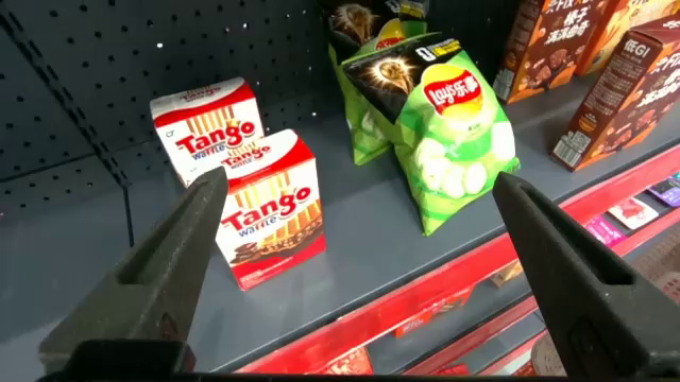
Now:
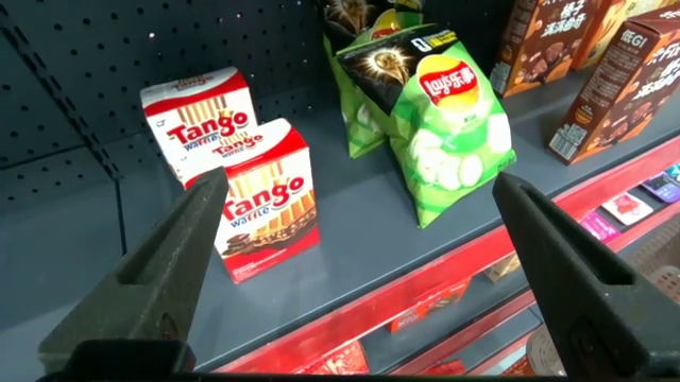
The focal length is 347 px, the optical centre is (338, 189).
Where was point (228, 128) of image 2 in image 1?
[236, 138]
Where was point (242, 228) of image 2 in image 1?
[250, 237]
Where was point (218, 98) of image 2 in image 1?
[226, 108]
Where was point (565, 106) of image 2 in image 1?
[569, 113]
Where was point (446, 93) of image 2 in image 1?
[450, 102]
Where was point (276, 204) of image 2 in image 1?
[283, 213]
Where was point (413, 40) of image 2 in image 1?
[418, 50]
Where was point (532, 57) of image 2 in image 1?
[536, 64]
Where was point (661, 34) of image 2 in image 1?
[664, 44]
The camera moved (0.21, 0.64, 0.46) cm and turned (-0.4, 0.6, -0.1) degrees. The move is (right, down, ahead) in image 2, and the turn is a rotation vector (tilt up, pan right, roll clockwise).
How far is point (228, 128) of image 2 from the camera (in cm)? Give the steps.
In image 1: (236, 138)
Lens distortion: small
With the camera's turn undone = (236, 138) rotated by (0.4, -0.6, 0.1) degrees = (232, 135)
Parallax in y = 135 − 128 = 7 px, too small to triangulate
Depth by eye ≈ 36.6 cm
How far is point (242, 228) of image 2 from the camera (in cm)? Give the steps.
In image 1: (250, 237)
Lens distortion: small
With the camera's turn undone = (250, 237) rotated by (0.4, -0.6, 0.1) degrees = (246, 235)
Parallax in y = 235 − 228 = 7 px, too small to triangulate
Depth by eye ≈ 29.3 cm
